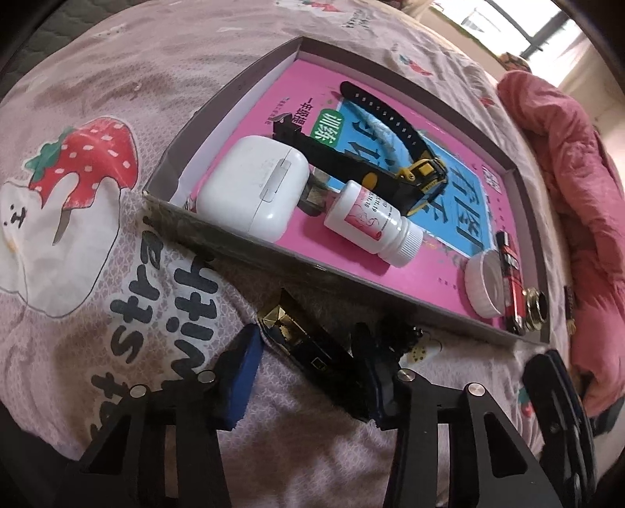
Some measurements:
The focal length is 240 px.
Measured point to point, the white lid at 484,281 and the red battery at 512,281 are 2 centimetres apart.
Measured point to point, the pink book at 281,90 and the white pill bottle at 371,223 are 14 centimetres apart.
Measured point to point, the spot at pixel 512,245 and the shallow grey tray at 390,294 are 14 centimetres apart.
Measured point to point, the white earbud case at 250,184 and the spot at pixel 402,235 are 7 centimetres apart.
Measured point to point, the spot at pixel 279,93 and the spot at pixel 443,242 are 17 centimetres apart.
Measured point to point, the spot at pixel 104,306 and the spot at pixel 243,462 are 10 centimetres apart.
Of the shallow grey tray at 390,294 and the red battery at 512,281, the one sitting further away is the red battery.
